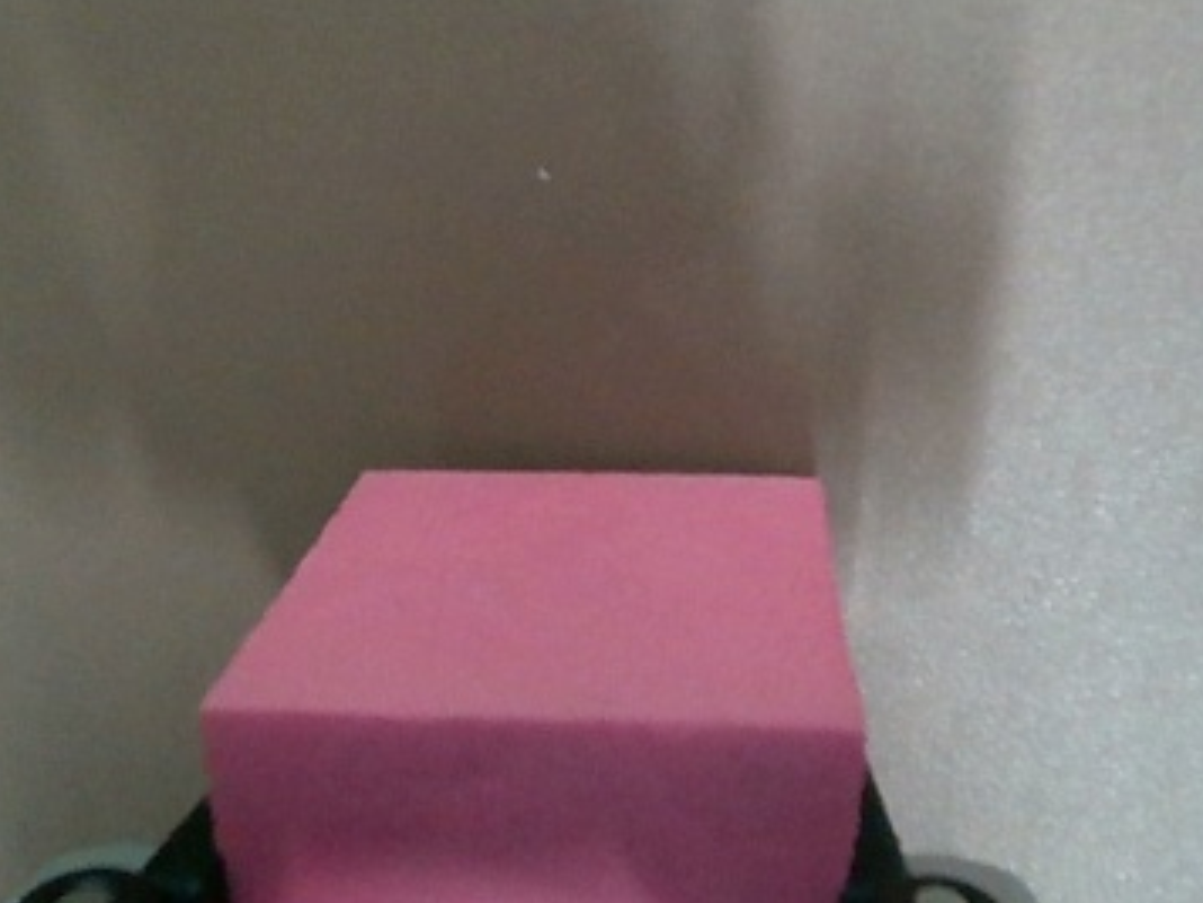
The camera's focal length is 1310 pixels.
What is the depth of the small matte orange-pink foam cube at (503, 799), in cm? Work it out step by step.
Physical size ~ 5.8 cm
Endpoints: (214, 799), (856, 799)
Size in the image = 856 - 214 = 642 px
Depth = focal length * physical size / size in the image = 1310 * 5.8 / 642 = 11.8 cm
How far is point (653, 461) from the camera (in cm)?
17.2
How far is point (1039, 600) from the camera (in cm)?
17.1
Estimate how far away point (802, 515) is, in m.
0.156
